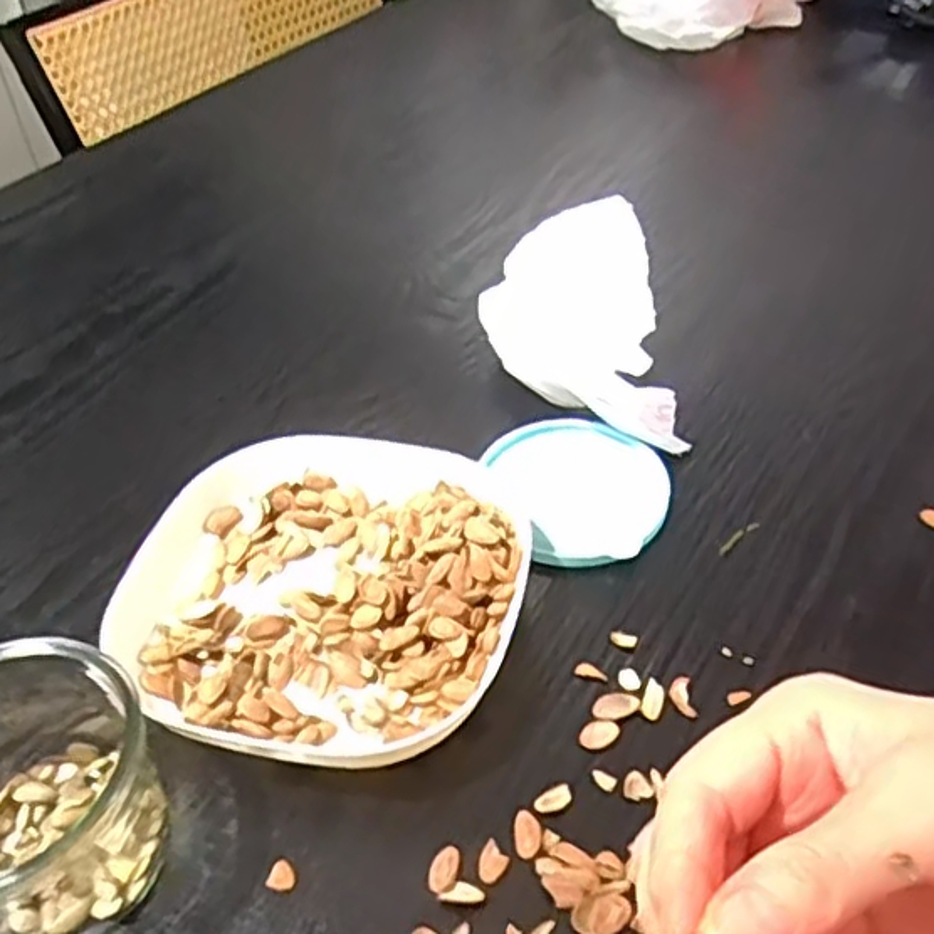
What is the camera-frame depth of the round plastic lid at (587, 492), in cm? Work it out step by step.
Edges: (479, 461), (664, 462)
Actual size parallel to the image plane ≈ 7.9 cm
Apparent size = √((664 - 479)² + (462 - 461)²) = 185 px
Focal length ≈ 950 px
Distance = focal length × actual size / apparent size = 950 × 7.9 / 185 = 40.6 cm
